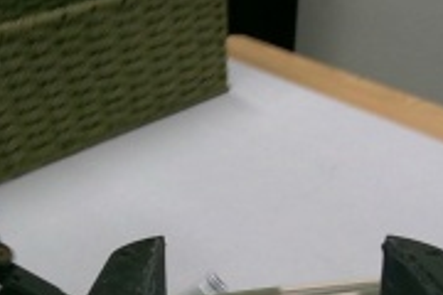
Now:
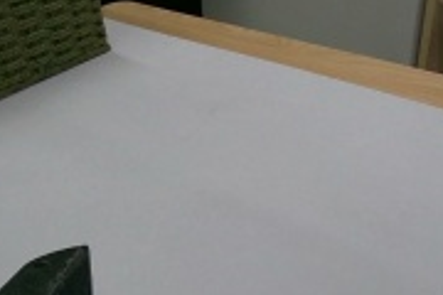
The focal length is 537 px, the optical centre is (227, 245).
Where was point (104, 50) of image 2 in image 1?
[224, 91]
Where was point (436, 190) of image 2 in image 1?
out of view
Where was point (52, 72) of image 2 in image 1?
[175, 110]
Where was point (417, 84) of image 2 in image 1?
out of view
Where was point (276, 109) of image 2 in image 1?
[396, 174]
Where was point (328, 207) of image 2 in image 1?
out of view
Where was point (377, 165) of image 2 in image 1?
out of view
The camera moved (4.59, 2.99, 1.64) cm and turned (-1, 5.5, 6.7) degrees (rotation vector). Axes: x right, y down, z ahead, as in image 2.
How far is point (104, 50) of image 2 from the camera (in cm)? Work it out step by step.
Match in image 1: (224, 91)
Lens distortion: small
Corrected for the turn = (224, 91) rotated by (1, -5.5, -6.7) degrees = (153, 84)
Parallax in x = 153 - 104 = 49 px
Pixels from centre = 153 - 227 = -74 px
Depth = (focal length * move right - pixels from centre * move ahead) / parallax = (537 * 4.59 - (-74) * 1.64) / 49 = (2464.83 - (-121.36)) / 49 = 2586.19 / 49 = 52.8 cm
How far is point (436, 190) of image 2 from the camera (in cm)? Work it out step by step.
Match in image 1: out of view, so can't triangulate
Estimated depth ≈ 32.4 cm
